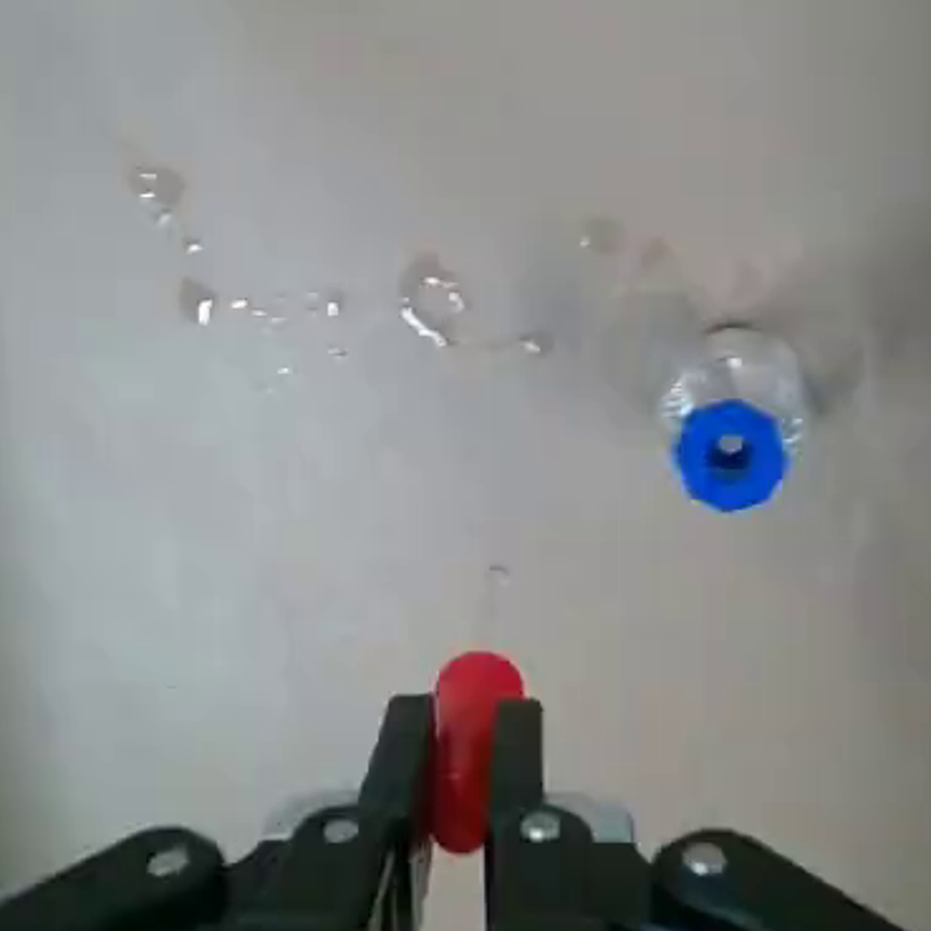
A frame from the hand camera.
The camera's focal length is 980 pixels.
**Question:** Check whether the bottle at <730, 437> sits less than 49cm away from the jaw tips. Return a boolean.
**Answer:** true

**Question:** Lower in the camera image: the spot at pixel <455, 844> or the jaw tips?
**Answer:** the spot at pixel <455, 844>

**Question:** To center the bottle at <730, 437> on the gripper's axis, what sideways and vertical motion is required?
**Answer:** 7.8cm right; 2.2cm up

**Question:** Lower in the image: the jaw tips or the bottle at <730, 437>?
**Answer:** the jaw tips

